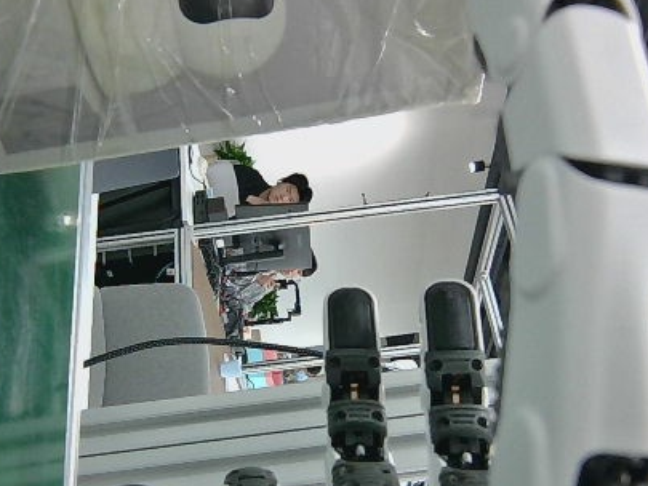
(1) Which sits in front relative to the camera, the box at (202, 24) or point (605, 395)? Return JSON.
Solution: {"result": "point (605, 395)"}
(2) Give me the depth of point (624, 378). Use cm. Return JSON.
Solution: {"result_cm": 7.1}
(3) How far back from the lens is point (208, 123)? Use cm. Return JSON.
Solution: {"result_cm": 24.2}
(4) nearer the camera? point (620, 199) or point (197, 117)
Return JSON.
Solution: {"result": "point (620, 199)"}
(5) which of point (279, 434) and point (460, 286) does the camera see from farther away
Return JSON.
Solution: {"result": "point (279, 434)"}
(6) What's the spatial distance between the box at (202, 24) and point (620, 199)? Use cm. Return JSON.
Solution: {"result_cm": 16.9}
